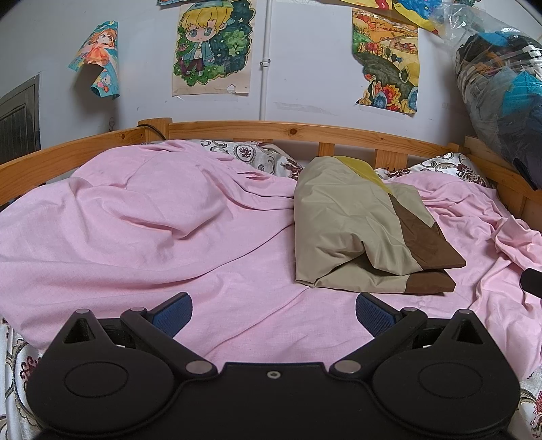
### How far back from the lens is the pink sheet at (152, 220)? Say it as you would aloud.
thirty-one centimetres

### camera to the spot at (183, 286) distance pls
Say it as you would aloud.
twenty-eight centimetres

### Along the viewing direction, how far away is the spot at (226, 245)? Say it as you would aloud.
thirty-nine centimetres

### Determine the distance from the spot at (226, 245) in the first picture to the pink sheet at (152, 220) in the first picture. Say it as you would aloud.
twelve centimetres

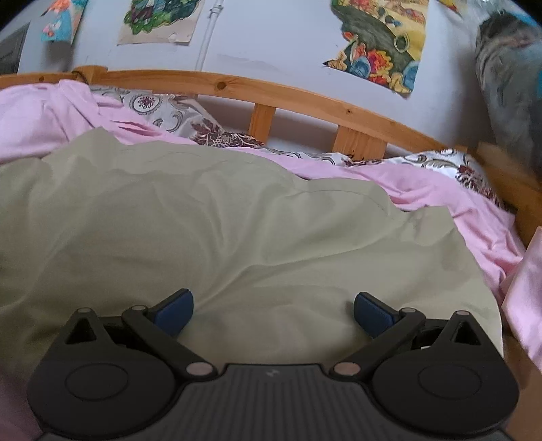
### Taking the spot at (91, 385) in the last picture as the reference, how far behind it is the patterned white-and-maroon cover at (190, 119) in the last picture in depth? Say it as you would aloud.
forty-one centimetres

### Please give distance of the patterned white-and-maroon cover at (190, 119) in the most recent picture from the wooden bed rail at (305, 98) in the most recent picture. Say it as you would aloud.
twenty-four centimetres

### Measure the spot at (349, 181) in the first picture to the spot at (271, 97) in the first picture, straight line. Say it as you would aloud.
forty-three centimetres

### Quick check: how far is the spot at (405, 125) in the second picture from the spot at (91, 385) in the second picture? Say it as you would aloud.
sixty centimetres

